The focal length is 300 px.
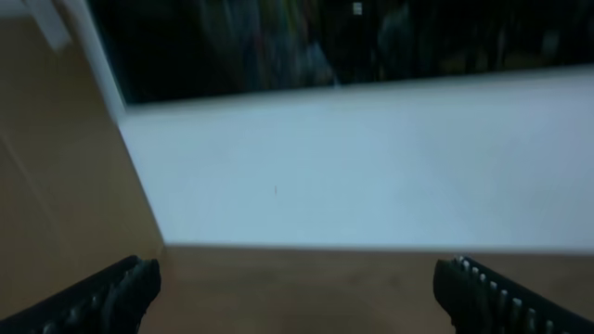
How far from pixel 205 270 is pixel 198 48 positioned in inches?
19.93

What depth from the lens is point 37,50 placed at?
1.649 ft

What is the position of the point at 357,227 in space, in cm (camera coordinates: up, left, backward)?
(-14.2, -13.8, -71.2)

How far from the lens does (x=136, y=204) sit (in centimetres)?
72.8

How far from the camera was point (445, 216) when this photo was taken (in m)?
0.663

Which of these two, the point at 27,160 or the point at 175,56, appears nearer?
the point at 27,160

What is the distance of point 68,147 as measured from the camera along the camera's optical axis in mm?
554

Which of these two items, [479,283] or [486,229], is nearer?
[479,283]

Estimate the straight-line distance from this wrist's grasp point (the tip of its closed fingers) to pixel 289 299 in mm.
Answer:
585

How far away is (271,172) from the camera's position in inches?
26.89

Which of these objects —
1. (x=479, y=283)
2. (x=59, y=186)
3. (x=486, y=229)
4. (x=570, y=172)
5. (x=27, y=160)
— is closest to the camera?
(x=479, y=283)

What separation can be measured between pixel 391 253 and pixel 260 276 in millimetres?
312

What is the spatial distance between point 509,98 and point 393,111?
205 mm

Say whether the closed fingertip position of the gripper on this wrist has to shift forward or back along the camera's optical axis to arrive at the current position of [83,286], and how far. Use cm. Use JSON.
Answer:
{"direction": "back", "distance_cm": 2.6}

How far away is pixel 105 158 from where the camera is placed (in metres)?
0.636

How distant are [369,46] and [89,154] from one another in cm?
58.9

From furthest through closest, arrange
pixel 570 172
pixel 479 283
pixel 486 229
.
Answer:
1. pixel 486 229
2. pixel 570 172
3. pixel 479 283

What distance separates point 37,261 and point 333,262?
567mm

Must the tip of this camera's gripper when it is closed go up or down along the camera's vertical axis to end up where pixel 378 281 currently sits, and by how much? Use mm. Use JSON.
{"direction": "down", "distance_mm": 210}

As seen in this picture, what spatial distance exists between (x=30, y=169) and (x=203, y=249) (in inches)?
16.67

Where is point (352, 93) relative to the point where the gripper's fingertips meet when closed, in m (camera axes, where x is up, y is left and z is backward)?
(0.180, -0.105, -0.500)

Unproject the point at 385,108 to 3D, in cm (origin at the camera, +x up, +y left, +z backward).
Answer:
(11.5, -16.7, -58.3)

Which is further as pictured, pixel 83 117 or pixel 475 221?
pixel 475 221

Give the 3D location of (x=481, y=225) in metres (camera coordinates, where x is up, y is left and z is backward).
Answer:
(-0.129, -0.401, -0.659)

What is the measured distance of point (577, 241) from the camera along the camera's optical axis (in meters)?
0.640

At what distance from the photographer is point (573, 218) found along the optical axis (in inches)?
24.34

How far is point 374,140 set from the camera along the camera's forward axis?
614 mm
